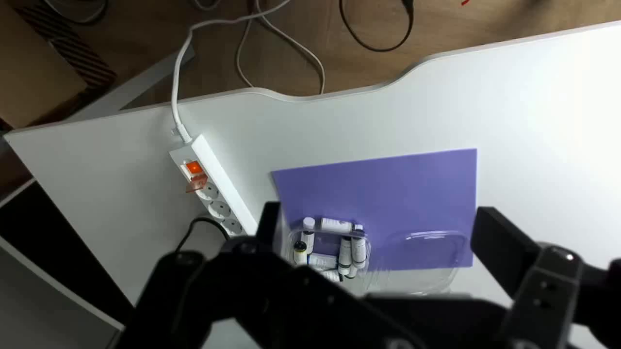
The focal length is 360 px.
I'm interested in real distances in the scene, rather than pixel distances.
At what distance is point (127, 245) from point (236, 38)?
807mm

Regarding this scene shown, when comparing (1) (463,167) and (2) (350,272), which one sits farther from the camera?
(2) (350,272)

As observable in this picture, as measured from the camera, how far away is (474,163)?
21.82 inches

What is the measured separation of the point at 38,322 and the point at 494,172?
4.873 ft

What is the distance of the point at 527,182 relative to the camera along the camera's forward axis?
56.6cm

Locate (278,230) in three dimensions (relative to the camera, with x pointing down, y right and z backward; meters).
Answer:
(0.021, -0.013, -0.139)

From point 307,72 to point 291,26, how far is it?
160 millimetres

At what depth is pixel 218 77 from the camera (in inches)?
52.31

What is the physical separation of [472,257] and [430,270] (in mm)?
82

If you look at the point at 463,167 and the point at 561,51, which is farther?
the point at 463,167

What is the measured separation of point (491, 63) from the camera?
0.472 metres

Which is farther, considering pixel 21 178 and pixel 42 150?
pixel 21 178

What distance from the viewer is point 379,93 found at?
51.1 centimetres

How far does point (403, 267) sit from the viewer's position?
69.5cm

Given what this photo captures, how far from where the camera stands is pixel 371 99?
517 millimetres

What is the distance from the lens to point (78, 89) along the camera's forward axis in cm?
116.6

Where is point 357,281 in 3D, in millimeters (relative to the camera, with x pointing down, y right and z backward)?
(218, 92, -736)

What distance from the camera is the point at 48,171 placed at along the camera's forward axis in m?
0.674

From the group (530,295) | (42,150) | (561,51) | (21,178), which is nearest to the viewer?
(530,295)

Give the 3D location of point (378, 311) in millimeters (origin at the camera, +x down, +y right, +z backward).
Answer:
(31, 15, -81)

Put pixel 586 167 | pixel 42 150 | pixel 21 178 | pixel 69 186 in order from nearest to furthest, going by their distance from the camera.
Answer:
pixel 586 167
pixel 42 150
pixel 69 186
pixel 21 178

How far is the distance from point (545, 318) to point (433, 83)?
46.0cm

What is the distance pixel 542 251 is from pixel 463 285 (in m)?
0.669
